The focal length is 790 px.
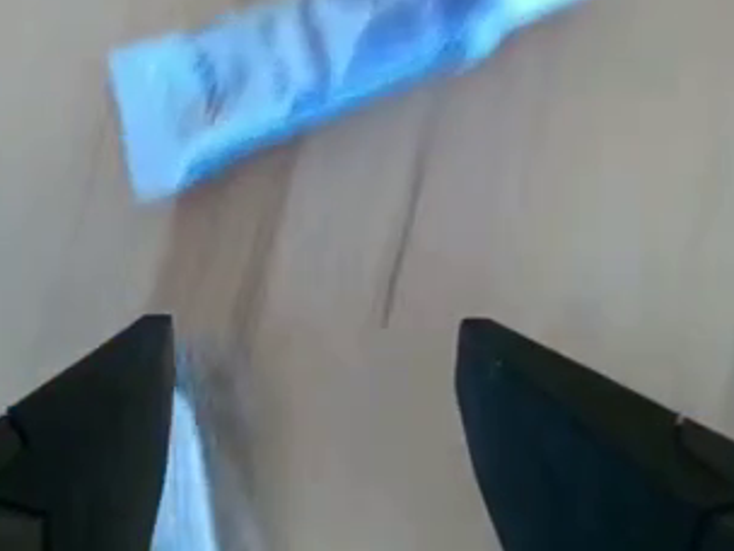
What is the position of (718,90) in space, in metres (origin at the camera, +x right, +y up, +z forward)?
(0.069, 0.037, 0.165)

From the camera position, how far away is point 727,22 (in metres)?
0.165

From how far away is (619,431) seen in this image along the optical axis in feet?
0.256

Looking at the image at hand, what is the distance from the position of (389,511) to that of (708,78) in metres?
0.108

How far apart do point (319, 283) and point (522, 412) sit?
0.272 feet

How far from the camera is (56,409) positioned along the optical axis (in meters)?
0.072

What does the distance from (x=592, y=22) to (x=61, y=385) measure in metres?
0.134

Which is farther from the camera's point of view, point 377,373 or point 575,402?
point 377,373

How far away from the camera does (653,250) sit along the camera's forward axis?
0.540ft

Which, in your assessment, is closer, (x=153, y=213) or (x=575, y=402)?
(x=575, y=402)

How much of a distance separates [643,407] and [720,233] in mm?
93

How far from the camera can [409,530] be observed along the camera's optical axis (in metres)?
0.165

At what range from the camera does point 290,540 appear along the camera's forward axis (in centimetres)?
16.7

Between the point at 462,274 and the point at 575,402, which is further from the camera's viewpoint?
the point at 462,274

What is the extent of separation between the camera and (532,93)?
0.547 ft

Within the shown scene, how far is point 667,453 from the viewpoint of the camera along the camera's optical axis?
7.4 centimetres

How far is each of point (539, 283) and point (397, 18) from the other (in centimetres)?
6.0

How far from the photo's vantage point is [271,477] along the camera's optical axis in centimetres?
16.7

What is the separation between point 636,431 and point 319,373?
0.096m

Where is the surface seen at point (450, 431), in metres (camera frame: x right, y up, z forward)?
(0.016, -0.031, 0.166)

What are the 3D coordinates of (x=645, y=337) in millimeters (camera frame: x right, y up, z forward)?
(54, -12, 164)
